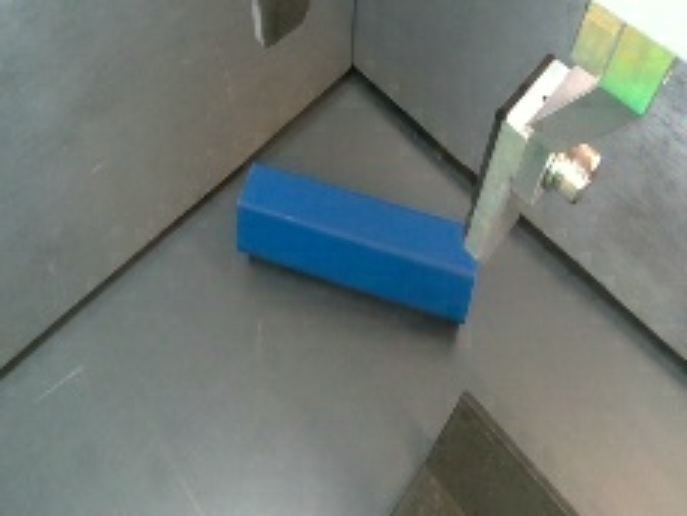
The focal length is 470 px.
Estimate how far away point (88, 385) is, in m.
0.288
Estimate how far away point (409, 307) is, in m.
0.314
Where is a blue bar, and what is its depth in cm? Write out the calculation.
Position in the image: (388, 250)
Edges: (237, 206), (475, 277)
Size in the image = √((475 - 237)² + (277 - 206)²) = 248 px
Physical size ≈ 14.9 cm
Depth = focal length × physical size / size in the image = 470 × 14.9 / 248 = 28.2 cm
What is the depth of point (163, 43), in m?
0.325
